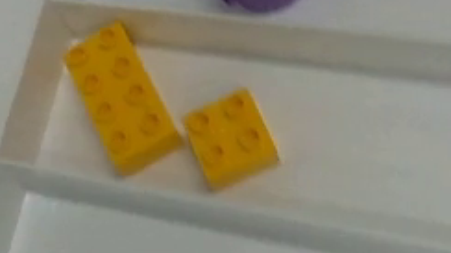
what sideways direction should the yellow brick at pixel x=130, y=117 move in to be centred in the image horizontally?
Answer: right
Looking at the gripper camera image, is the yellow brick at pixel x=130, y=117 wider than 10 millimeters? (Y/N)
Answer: Y
